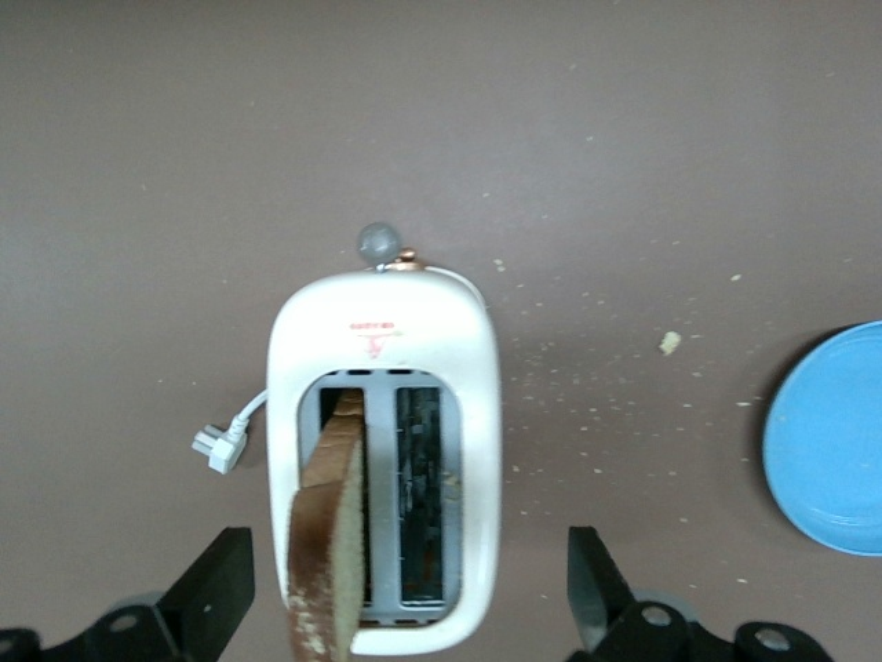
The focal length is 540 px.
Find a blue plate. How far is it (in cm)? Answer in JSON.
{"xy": [822, 447], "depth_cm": 44.7}
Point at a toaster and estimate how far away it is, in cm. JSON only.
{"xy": [400, 330], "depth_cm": 28.1}
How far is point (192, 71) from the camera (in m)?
0.419
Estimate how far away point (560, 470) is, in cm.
45.9
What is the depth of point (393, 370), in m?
0.288
